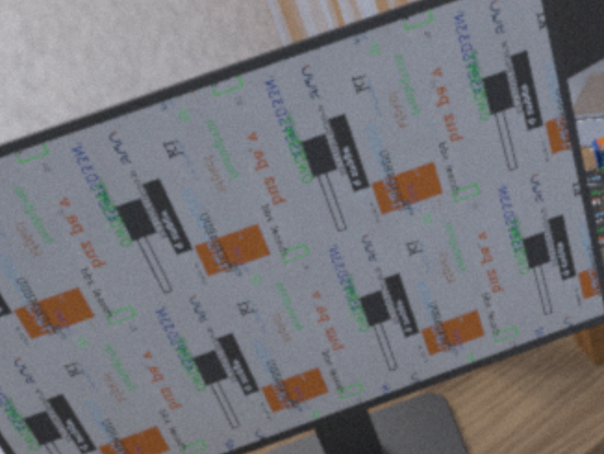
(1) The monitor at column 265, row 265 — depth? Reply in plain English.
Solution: The camera is 76.3 cm from the monitor at column 265, row 265.
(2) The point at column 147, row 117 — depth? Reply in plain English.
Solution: The camera is 69.9 cm from the point at column 147, row 117.
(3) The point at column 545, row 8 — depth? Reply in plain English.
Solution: The camera is 68.8 cm from the point at column 545, row 8.
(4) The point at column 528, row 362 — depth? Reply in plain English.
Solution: The camera is 94.4 cm from the point at column 528, row 362.
